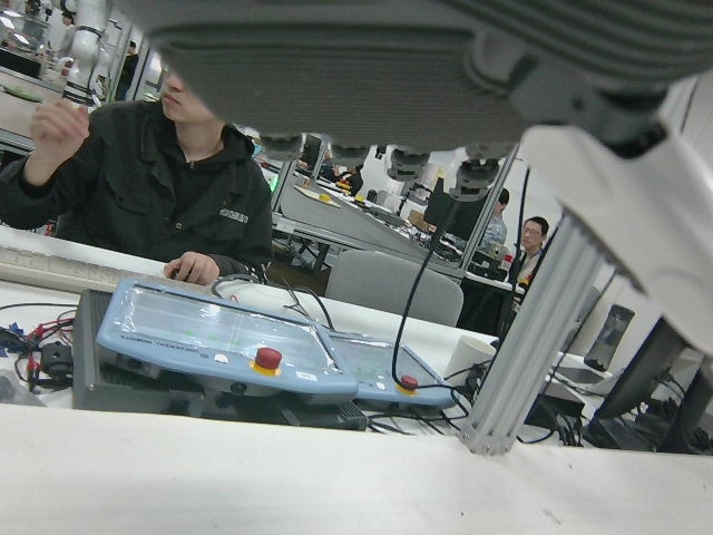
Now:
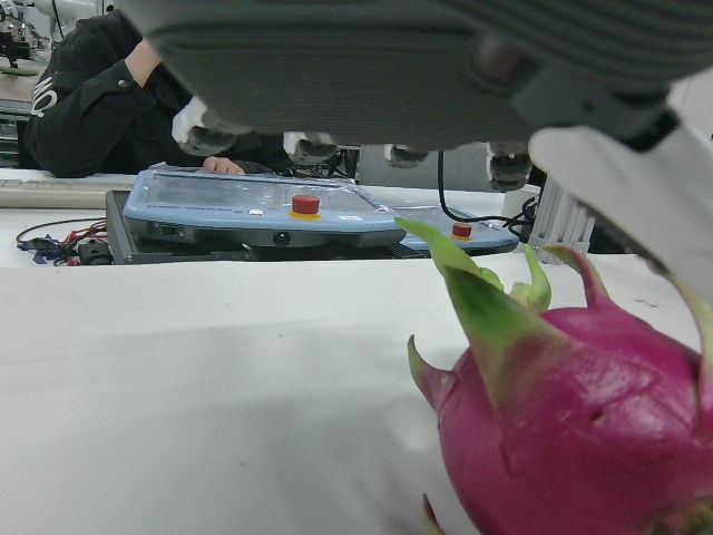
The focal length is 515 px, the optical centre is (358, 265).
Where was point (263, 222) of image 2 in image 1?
[225, 371]
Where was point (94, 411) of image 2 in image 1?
out of view
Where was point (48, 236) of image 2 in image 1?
[15, 327]
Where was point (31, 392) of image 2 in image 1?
out of view
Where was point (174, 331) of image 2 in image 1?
[119, 510]
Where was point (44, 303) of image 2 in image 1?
[4, 457]
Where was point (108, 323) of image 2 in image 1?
[61, 492]
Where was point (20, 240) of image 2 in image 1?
out of view
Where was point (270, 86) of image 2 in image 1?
on the gripper
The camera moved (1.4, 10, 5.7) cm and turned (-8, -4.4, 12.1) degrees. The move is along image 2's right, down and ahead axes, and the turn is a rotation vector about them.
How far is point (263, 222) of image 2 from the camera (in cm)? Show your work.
In image 1: (225, 371)
Lens distortion: small
With the camera's turn undone = (225, 371) rotated by (8, 4.4, -12.1) degrees = (285, 317)
Disparity in y = 317 − 222 = 95 px
Pixels from centre = 317 − 265 = 52 px
Depth = (focal length × move down − pixels from centre × move ahead) ÷ disparity = (515 × 10 − 52 × 5.7) ÷ 95 = (5150 − 296.4) ÷ 95 = 4853.6 ÷ 95 = 51.1 cm
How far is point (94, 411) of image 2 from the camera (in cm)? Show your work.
In image 1: out of view, so can't triangulate
Estimated depth ≈ 23.9 cm
